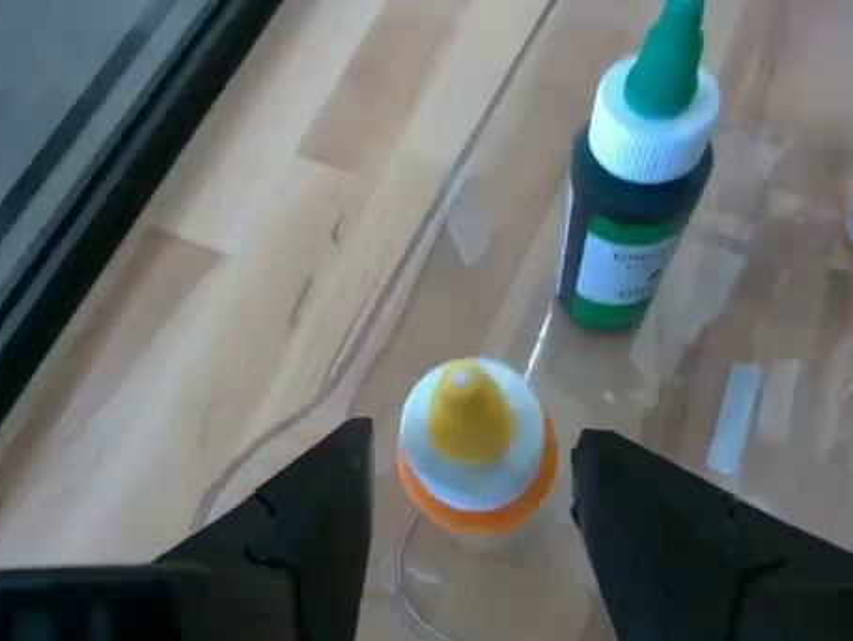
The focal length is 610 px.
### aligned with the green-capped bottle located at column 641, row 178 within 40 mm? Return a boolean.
false

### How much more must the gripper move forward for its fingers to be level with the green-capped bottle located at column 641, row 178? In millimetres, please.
Estimated 48 mm.

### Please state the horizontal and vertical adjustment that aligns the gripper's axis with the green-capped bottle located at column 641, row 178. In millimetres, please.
It's 40 mm to the right and 43 mm up.

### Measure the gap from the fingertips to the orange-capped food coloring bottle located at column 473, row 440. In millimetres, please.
Estimated at 7 mm.

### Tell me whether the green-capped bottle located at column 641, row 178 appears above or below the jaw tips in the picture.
The green-capped bottle located at column 641, row 178 appears above the jaw tips in the picture.

